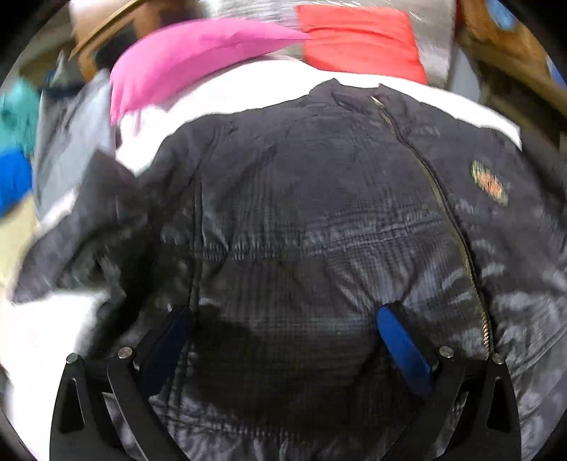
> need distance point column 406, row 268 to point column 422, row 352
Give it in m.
0.050
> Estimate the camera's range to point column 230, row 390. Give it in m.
0.082
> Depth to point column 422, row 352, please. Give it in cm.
6.1
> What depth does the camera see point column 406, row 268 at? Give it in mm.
101
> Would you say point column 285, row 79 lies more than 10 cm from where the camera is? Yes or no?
Yes
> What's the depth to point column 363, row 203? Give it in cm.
12.0
